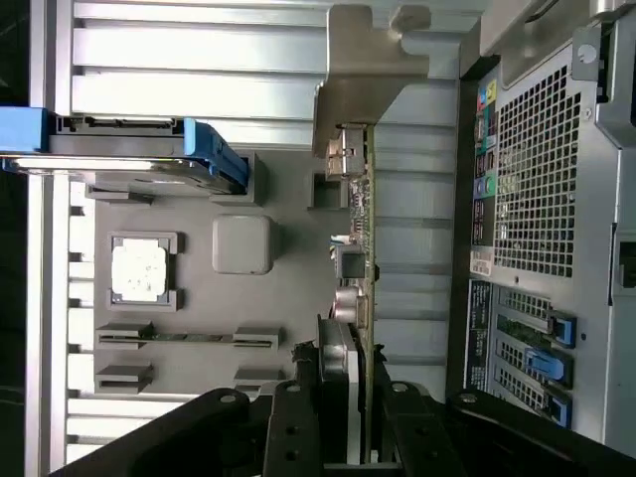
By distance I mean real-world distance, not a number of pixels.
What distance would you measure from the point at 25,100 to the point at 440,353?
1394 millimetres

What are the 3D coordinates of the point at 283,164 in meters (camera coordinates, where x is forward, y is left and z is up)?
(0.328, 0.028, 0.066)

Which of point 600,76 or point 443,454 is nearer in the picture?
point 443,454

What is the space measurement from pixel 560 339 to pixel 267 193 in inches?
9.06

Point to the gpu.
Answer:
[362, 234]

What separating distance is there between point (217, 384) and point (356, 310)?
237 millimetres

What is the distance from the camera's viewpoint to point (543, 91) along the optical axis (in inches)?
8.80

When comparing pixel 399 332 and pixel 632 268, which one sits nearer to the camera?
pixel 632 268

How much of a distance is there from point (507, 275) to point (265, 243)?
16.6cm

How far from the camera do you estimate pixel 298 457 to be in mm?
74

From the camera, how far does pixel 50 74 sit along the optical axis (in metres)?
0.333

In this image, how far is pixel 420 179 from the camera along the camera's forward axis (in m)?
0.332

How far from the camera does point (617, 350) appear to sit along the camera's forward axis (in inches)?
6.57

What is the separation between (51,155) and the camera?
18.0 cm

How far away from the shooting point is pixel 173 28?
0.330m

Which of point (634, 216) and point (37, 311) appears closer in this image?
point (634, 216)

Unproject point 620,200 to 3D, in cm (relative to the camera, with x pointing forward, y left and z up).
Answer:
(16.5, -13.0, 1.8)

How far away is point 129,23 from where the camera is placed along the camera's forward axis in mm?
332
